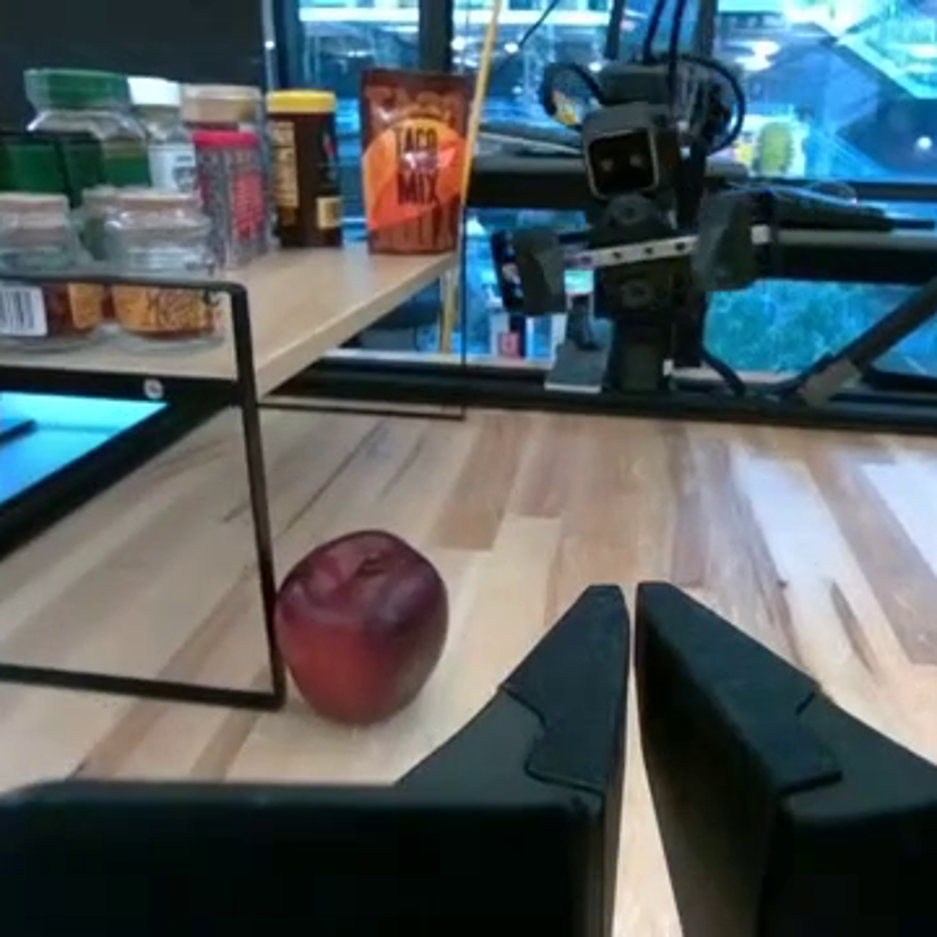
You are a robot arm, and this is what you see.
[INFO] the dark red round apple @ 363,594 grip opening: 7 cm
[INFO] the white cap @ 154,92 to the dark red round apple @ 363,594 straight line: 31 cm
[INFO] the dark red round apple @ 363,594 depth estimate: 33 cm
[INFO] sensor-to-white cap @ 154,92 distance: 45 cm
